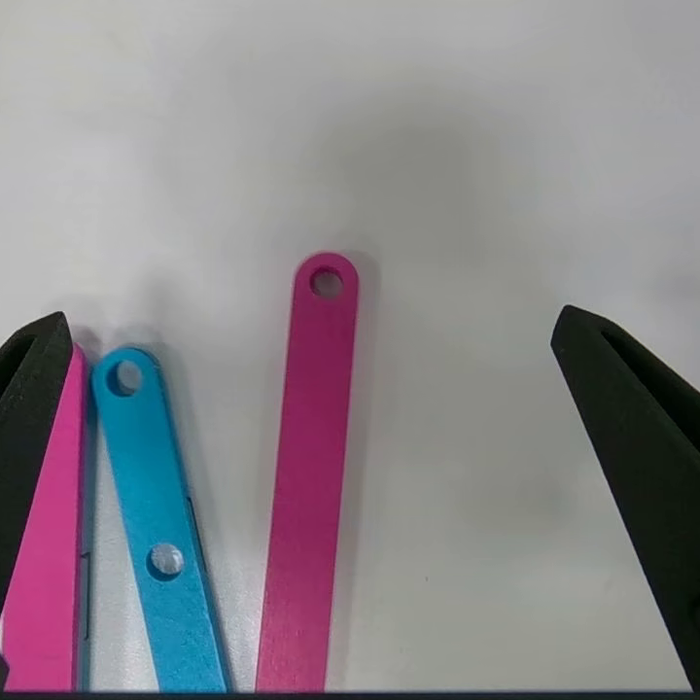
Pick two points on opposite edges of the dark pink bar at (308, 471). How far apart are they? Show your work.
Actual size ≈ 1.8 cm
Edge pixels: (276, 469), (343, 475)
Size in the image = √((343 - 276)² + (475 - 469)²) = 67 px
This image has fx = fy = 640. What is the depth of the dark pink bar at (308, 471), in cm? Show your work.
Distance from the camera = focal length · actual size / size in the image = 640 · 1.8 / 67 = 17.2 cm
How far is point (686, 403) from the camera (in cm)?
9.4
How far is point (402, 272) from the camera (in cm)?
17.5
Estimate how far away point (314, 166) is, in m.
0.180
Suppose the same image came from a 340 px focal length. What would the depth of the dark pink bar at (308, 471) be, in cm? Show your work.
Distance from the camera = focal length · actual size / size in the image = 340 · 1.8 / 67 = 9.1 cm
